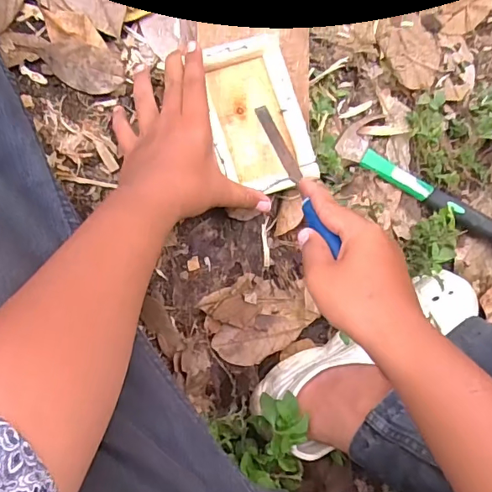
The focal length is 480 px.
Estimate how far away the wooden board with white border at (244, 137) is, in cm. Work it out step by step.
Endpoints: (231, 42), (276, 192)
True size ≈ 15.5 cm
Size in pixels = √((276 − 231)² + (192 − 42)²) = 157 px
Distance from the camera = focal length × true size ÷ size in pixels = 480 × 15.5 ÷ 157 = 47.4 cm
